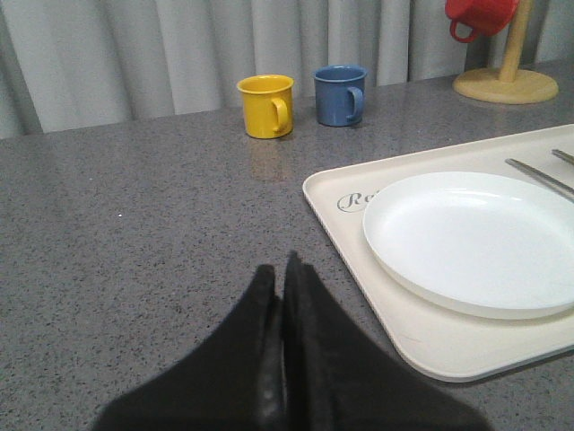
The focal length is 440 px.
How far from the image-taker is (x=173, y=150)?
591 mm

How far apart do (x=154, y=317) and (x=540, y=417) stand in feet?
0.830

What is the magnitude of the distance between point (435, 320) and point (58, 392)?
250mm

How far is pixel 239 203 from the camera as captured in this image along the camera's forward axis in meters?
0.461

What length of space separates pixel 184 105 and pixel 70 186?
0.813 feet

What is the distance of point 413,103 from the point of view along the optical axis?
0.683 metres

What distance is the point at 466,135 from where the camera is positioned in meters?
0.570

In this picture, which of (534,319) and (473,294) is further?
(473,294)

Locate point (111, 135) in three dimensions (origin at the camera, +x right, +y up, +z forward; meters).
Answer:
(-0.258, 0.089, 0.649)

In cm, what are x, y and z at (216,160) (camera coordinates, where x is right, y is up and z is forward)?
(-9.0, 4.5, 55.5)

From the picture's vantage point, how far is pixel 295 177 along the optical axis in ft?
1.646

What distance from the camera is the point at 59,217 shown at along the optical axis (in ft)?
1.502

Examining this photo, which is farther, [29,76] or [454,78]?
[454,78]

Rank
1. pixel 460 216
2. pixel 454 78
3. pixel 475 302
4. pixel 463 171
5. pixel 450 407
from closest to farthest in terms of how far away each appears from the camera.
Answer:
pixel 450 407 → pixel 475 302 → pixel 460 216 → pixel 463 171 → pixel 454 78

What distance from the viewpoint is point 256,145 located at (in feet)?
1.921

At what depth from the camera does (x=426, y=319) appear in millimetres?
307

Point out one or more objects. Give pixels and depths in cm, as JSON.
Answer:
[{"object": "red mug", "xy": [480, 14], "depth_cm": 61.5}, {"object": "wooden stand", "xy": [507, 81], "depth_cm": 70.0}]

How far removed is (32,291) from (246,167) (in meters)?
0.258
